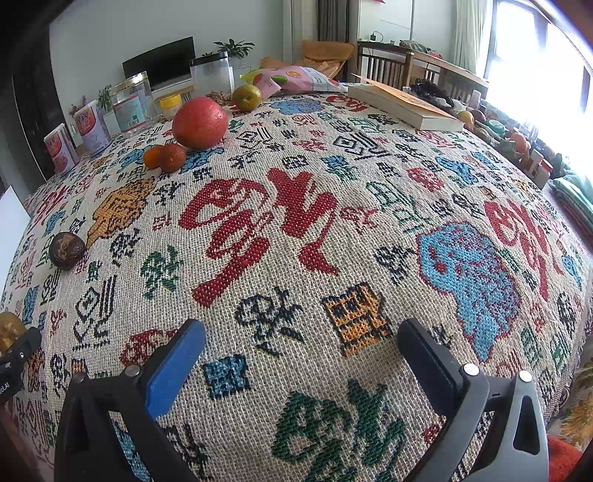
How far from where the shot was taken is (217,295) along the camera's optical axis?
0.402 ft

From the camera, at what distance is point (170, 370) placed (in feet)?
0.225

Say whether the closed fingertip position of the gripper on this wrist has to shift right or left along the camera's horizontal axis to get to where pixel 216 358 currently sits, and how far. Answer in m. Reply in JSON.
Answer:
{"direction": "left", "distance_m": 0.043}

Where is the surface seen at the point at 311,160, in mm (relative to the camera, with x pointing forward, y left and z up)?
(208, -11, 91)

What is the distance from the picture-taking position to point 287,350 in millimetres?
104

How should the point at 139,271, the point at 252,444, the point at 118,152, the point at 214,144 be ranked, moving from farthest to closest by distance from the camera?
the point at 118,152 > the point at 214,144 > the point at 139,271 > the point at 252,444

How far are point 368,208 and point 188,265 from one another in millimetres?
133

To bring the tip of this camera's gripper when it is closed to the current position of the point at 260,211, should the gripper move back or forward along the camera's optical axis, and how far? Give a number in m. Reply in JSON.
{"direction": "forward", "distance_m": 0.034}

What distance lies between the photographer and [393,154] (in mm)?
217

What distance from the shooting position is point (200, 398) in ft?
0.289

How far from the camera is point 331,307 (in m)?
0.118

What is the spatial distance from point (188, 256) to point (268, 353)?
0.083 metres

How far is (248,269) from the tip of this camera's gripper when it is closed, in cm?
4.2

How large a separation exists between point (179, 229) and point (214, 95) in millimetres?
354

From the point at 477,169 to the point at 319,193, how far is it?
0.237 m

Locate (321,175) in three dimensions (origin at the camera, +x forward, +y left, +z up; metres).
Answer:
(0.185, -0.018, 0.068)

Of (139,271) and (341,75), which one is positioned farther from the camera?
(341,75)

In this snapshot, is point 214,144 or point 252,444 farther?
point 214,144

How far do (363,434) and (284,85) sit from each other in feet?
1.605

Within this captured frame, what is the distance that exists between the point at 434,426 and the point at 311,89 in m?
0.510

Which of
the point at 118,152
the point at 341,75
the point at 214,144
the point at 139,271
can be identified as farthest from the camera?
the point at 341,75

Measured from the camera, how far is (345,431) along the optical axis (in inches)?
3.11

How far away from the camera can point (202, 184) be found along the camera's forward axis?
0.612ft

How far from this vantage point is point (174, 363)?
2.86 inches

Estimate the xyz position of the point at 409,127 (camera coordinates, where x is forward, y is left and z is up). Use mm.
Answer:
(282, -169, 196)

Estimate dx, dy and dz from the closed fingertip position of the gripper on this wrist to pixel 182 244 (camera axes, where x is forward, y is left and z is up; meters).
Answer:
(0.015, 0.083, 0.044)

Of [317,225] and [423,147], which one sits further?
[423,147]
